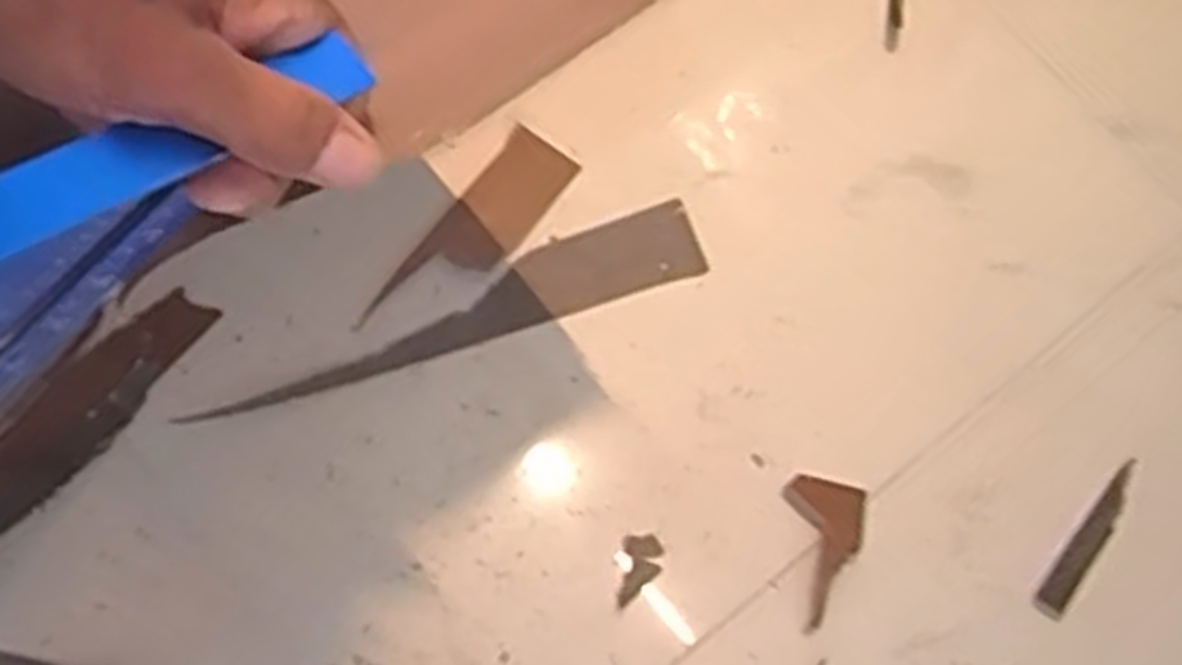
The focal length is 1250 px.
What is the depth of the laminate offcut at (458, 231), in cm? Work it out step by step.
Edge pixels: (523, 125), (355, 329)
Actual size ≈ 16.1 cm
Size in pixels = √((523 - 355)² + (329 - 125)²) = 264 px
Distance = focal length × actual size / size in pixels = 1250 × 16.1 / 264 = 76.2 cm
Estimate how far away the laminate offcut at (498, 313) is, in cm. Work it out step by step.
Edge pixels: (170, 420), (699, 242)
Actual size ≈ 33.7 cm
Size in pixels = √((699 - 170)² + (420 - 242)²) = 558 px
Distance = focal length × actual size / size in pixels = 1250 × 33.7 / 558 = 75.5 cm
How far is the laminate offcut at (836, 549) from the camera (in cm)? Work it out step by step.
Edge pixels: (796, 474), (821, 623)
Actual size ≈ 8.7 cm
Size in pixels = √((821 - 796)² + (623 - 474)²) = 151 px
Distance = focal length × actual size / size in pixels = 1250 × 8.7 / 151 = 72.0 cm
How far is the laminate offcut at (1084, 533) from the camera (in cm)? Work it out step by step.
Edge pixels: (1135, 458), (1042, 613)
Actual size ≈ 10.5 cm
Size in pixels = √((1135 - 1042)² + (613 - 458)²) = 181 px
Distance = focal length × actual size / size in pixels = 1250 × 10.5 / 181 = 72.5 cm
